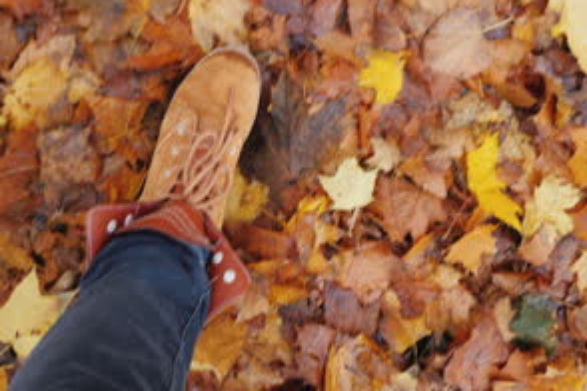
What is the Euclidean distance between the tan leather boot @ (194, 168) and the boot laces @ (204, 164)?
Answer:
12mm.
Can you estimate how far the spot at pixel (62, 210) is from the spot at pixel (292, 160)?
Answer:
257mm.
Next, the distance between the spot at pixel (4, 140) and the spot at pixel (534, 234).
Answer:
590mm.
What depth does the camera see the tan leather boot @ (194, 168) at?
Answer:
834mm.
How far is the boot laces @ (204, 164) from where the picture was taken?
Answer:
838mm.
